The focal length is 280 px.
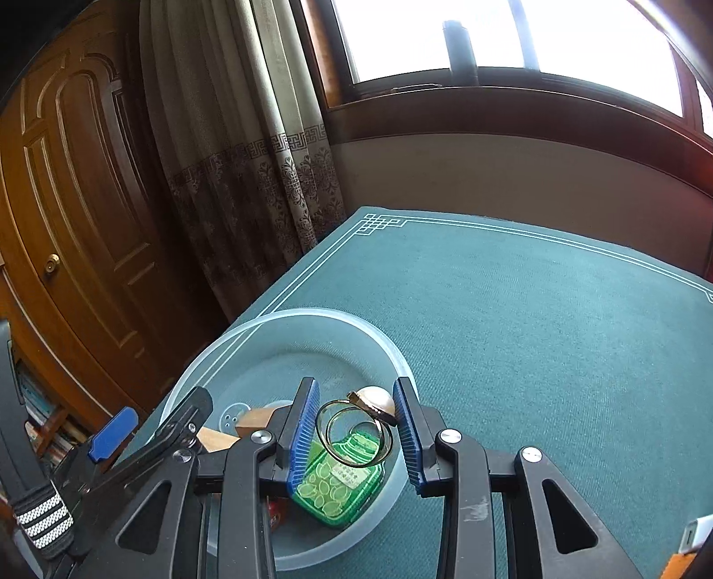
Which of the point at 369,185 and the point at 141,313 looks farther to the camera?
the point at 141,313

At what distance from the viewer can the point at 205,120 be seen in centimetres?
55.8

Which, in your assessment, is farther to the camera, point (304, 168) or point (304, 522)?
point (304, 168)

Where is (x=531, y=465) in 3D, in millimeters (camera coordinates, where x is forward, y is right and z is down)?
(58, 50, 44)

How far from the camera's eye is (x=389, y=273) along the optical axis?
329 mm

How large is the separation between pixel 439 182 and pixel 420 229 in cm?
29.5

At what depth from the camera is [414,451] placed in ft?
0.246

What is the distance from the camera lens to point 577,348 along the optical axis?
0.188m

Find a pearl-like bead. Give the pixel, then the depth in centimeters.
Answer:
[376,401], 11.0 centimeters

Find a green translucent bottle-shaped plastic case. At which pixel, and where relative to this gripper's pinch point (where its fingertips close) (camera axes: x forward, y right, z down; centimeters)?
(341, 483), offset (0.7, -1.1, 6.2)

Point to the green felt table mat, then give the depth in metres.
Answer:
[535,312], 0.231 metres

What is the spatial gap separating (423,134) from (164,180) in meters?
0.960

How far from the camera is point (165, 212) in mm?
837

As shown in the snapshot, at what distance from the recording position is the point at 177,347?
1021 mm

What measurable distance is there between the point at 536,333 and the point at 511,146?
0.471 metres

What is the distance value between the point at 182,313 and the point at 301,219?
2.376 ft

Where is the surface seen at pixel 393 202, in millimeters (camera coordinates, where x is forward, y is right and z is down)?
(705, 97, -303)

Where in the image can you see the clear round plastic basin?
(392, 352)

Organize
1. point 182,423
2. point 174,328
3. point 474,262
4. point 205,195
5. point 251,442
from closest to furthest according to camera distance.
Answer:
point 251,442 → point 182,423 → point 474,262 → point 205,195 → point 174,328

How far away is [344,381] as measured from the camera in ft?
0.754

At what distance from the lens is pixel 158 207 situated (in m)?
0.809
